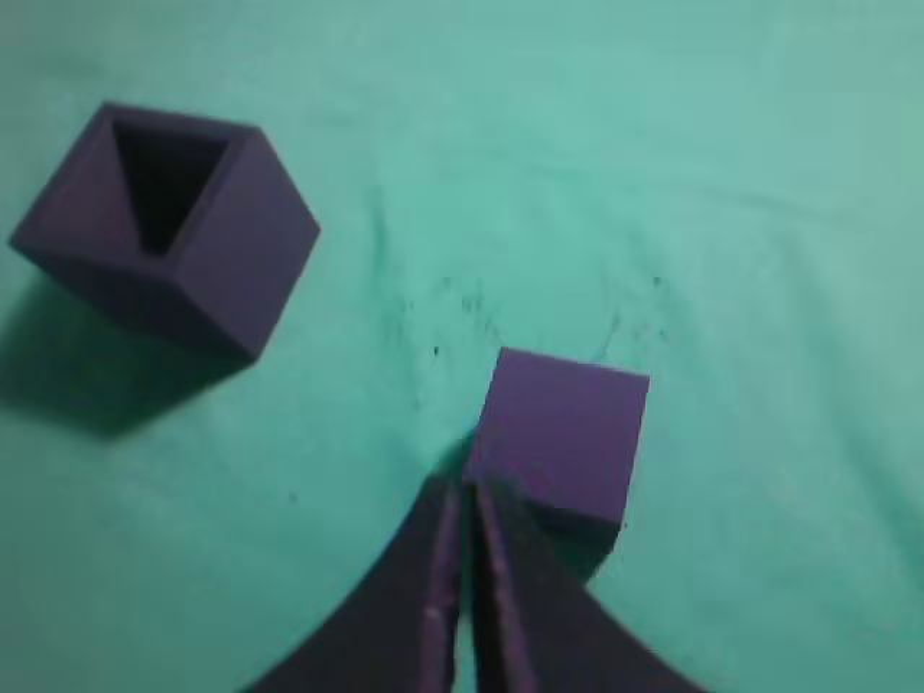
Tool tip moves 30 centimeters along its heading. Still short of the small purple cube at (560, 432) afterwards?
no

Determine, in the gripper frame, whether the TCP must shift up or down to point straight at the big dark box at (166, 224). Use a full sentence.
In the gripper's own frame, the vertical direction toward the big dark box at (166, 224) is down.

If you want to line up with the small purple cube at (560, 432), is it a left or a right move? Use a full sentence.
With the gripper as reference, the small purple cube at (560, 432) sits to the right.

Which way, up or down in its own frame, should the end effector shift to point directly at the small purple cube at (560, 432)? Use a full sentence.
For pointing at the small purple cube at (560, 432), the required vertical shift in the gripper's own frame is down.

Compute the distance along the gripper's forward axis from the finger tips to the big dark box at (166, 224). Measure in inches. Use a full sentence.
In the pointing direction, the distance still to close between the jaws and the big dark box at (166, 224) is 9.4 inches.

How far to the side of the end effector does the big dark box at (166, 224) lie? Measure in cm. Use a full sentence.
The left/right gap between the gripper fingers and the big dark box at (166, 224) measures 13.8 centimeters to the left.

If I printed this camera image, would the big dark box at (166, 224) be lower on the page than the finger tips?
No.

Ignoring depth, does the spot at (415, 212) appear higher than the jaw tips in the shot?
Yes.

